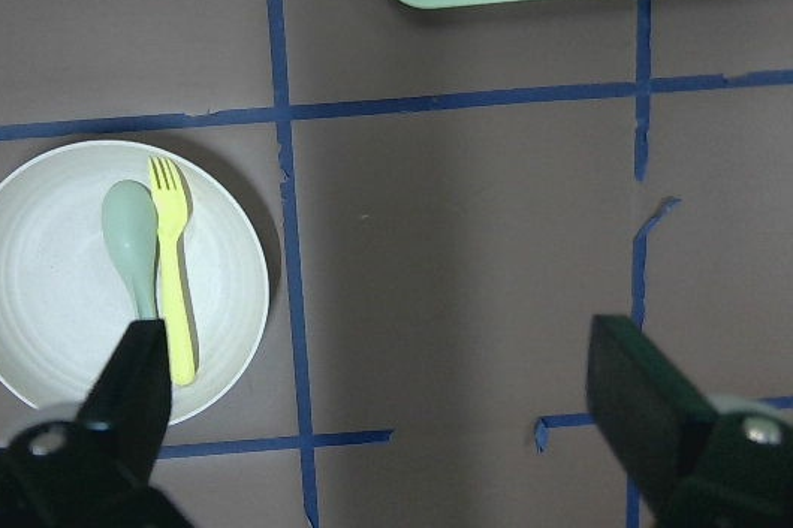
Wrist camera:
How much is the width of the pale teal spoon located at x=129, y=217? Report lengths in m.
0.030 m
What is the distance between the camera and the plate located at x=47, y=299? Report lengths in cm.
47.7 cm
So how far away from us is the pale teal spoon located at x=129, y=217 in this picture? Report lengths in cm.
45.5 cm
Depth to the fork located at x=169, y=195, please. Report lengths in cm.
45.5 cm
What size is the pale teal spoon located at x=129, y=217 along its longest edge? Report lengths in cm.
7.2 cm
